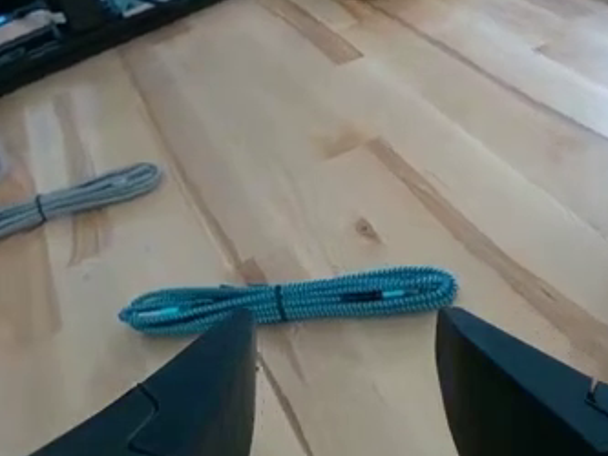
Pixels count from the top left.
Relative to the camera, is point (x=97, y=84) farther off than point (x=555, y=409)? Yes.
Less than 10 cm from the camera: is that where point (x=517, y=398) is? Yes.
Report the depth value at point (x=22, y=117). About 51.9 cm.
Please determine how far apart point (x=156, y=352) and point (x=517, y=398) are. About 25.6 cm.
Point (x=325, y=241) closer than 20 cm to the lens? No.
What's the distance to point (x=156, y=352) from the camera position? About 30.5 cm.
